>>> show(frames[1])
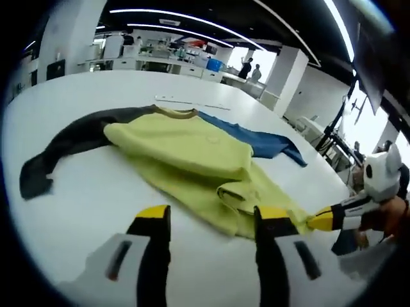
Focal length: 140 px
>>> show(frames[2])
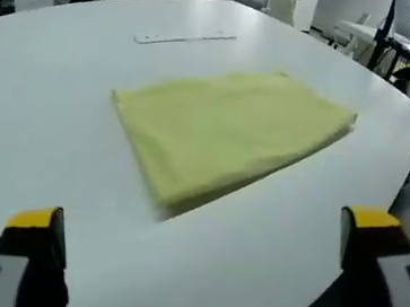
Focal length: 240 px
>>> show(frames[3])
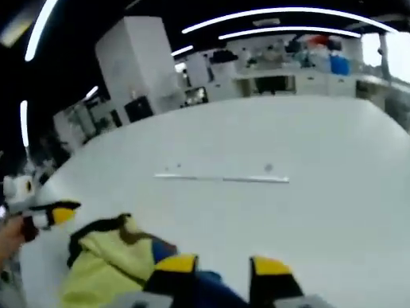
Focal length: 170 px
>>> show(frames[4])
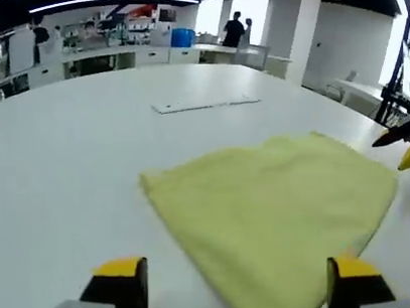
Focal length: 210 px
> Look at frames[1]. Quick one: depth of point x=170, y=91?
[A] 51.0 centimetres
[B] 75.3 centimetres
A
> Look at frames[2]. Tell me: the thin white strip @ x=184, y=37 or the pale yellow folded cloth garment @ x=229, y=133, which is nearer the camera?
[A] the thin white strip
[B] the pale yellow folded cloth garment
B
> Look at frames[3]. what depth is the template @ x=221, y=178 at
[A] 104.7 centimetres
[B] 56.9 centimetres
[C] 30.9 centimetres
C
